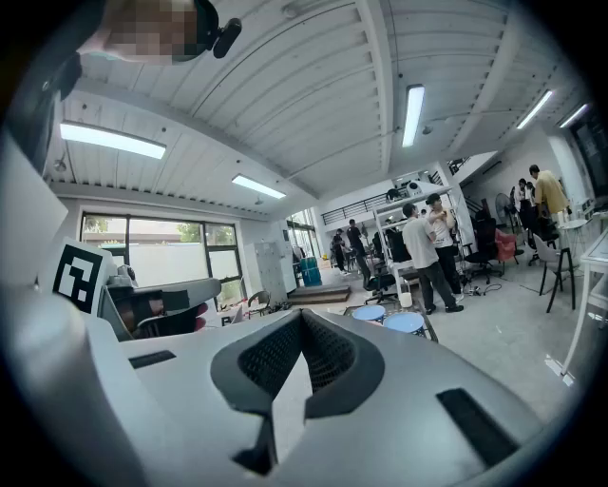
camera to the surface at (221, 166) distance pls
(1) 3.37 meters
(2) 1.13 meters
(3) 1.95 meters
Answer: 3
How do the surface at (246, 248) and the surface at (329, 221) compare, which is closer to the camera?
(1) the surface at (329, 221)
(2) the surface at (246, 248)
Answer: 2
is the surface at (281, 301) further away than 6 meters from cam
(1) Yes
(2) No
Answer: 2
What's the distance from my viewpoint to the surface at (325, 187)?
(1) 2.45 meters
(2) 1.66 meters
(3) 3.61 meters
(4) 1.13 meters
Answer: 3
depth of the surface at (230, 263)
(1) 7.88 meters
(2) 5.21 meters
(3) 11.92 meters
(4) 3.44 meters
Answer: 4
